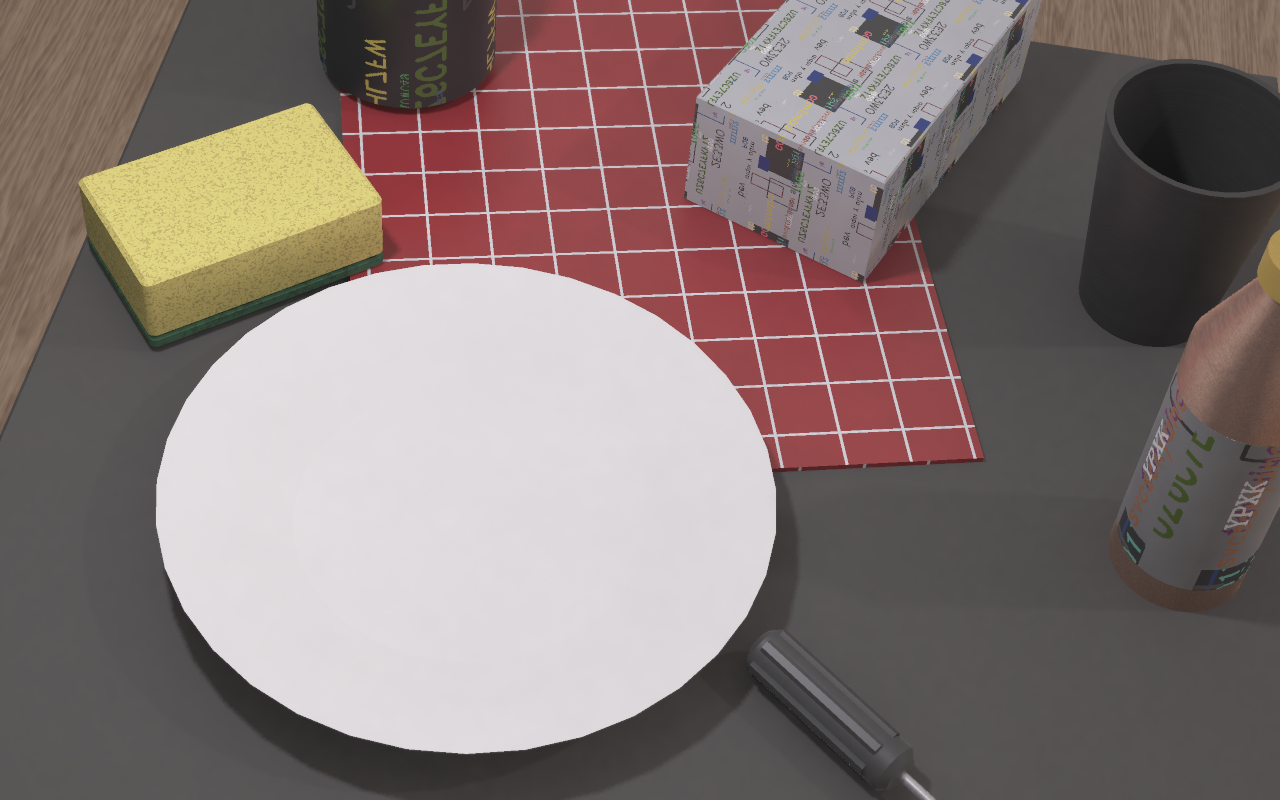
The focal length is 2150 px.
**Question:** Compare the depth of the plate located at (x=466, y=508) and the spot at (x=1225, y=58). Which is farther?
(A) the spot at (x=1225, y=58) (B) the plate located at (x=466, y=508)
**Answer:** A

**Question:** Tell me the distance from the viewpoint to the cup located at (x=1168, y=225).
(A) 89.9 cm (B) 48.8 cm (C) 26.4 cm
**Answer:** A

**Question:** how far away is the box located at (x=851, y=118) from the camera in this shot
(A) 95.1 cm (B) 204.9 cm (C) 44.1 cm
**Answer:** A

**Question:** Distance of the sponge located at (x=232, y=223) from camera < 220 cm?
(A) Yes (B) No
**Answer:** A

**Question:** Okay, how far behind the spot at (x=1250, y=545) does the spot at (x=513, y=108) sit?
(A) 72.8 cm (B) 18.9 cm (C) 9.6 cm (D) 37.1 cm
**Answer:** B

